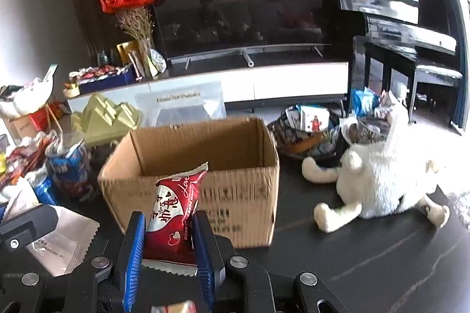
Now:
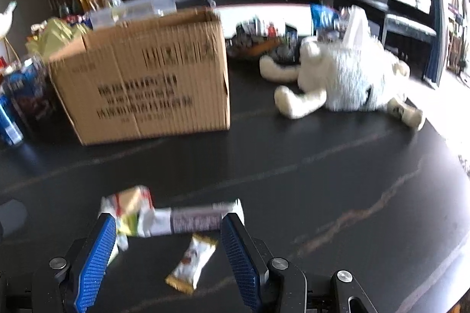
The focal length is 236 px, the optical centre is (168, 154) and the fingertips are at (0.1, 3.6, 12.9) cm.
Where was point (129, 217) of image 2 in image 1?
out of view
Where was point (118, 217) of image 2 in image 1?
out of view
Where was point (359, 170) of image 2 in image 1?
[378, 282]
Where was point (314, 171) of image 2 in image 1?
[339, 287]
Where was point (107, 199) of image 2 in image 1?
[156, 309]
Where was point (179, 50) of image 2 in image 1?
[235, 190]
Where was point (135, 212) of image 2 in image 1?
out of view
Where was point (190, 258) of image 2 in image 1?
out of view
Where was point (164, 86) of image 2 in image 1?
[217, 216]
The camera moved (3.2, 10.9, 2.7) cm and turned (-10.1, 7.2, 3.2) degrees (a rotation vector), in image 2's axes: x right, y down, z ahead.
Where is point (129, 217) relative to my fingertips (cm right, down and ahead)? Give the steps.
Same point in image 1: out of view, so can't triangulate
Depth ~ 24.5 cm
Right of the camera ~ -4.2 cm
Down from the camera ~ 6.8 cm
From the fingertips = (right, down, depth) - fingertips = (-4.2, 6.8, 24.5) - (0.1, 3.6, 12.9) = (-4.3, 3.2, 11.6) cm
Between the fingers? no
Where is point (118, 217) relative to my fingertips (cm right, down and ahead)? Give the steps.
Same point in image 1: out of view, so can't triangulate
Depth ~ 24.5 cm
Right of the camera ~ -5.5 cm
Down from the camera ~ 6.9 cm
From the fingertips = (right, down, depth) - fingertips = (-5.5, 6.9, 24.5) - (0.1, 3.6, 12.9) = (-5.6, 3.3, 11.6) cm
Between the fingers? no
